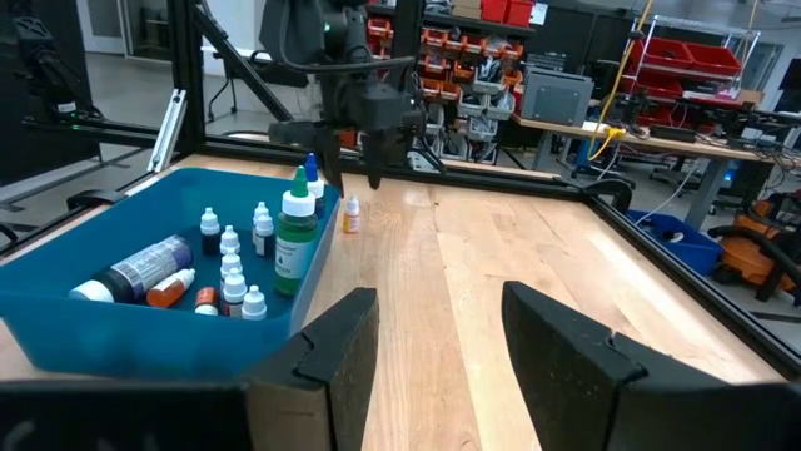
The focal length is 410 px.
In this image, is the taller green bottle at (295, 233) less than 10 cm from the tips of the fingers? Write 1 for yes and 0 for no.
0
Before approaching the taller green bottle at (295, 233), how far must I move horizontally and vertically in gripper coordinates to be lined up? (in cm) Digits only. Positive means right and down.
[-10.3, 7.1]
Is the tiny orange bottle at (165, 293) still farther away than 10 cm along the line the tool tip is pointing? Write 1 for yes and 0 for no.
1
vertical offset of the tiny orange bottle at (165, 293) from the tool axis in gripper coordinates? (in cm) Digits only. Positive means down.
10.5
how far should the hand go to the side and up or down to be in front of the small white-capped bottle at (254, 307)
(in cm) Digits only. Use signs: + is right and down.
[-11.6, 9.8]
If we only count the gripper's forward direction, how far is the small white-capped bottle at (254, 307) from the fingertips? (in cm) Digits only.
15.2
